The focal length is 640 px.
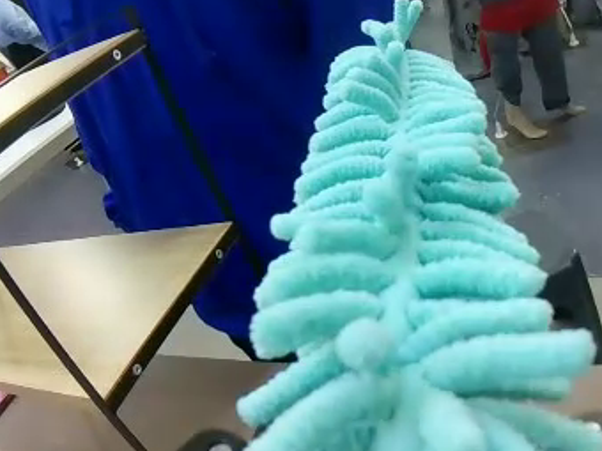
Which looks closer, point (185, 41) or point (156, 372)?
point (185, 41)

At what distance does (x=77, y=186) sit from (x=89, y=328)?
344.8cm

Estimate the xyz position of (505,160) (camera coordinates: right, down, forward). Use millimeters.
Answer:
(793, -251, 2381)

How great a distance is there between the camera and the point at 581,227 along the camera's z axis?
1875 mm

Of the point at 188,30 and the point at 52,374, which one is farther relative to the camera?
the point at 188,30

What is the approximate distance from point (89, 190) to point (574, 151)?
2.637m

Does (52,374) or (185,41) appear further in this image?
(185,41)

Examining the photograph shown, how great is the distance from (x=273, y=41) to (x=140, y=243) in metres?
0.240

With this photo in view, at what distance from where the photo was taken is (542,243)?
4.323 ft

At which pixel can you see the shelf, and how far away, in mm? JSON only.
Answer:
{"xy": [78, 290], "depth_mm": 547}

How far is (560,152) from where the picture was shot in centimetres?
225.8

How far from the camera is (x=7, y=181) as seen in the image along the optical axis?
180.8 cm

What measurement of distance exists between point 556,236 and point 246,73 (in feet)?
3.091

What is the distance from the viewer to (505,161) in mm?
2381

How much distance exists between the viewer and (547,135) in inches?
94.75

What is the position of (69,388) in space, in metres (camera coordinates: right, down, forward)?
(-0.166, 0.116, 0.425)

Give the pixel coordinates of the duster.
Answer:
(404, 306)

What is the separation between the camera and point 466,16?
2.874 meters

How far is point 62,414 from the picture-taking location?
0.680 metres
